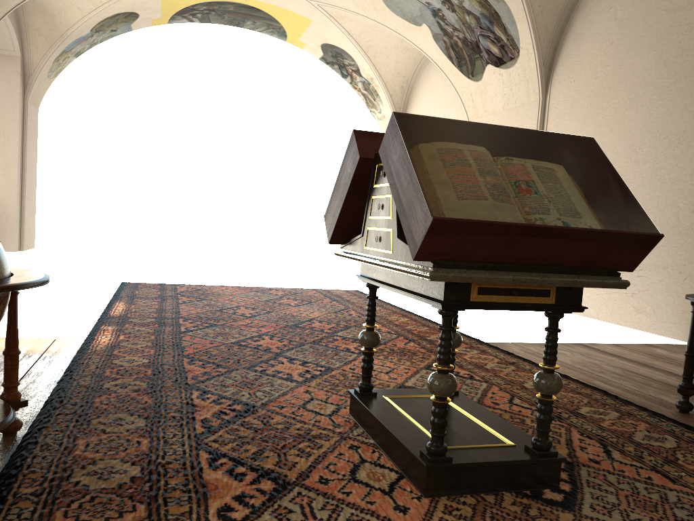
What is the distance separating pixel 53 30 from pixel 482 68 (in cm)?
1126

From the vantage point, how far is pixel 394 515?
9.27ft

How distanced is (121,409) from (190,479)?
1241 millimetres

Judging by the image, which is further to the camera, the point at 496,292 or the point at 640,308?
the point at 640,308

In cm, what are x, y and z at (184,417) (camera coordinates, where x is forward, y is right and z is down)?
(399, -108, 96)

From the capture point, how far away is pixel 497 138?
3.20m

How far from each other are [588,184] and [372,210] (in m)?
1.23

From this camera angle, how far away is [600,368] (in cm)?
654

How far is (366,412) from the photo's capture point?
155 inches

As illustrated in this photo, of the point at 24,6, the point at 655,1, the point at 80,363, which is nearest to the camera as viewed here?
the point at 80,363

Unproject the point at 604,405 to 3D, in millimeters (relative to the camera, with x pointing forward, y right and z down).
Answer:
(4999, 2145, 1104)

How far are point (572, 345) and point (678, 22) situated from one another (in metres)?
5.37

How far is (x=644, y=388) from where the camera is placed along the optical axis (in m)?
5.78

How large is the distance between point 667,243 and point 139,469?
28.3 ft

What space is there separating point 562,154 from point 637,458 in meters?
2.01

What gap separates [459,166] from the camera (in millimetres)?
2927

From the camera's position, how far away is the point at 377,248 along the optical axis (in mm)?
3544

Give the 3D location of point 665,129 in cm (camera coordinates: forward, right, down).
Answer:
(930, 494, -221)

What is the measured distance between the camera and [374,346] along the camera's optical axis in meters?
4.14

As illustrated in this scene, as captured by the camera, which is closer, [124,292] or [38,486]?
[38,486]

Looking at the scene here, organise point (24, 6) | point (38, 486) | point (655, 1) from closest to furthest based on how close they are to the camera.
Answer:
point (38, 486), point (655, 1), point (24, 6)

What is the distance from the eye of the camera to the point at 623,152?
10155 millimetres

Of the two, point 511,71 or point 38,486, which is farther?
point 511,71
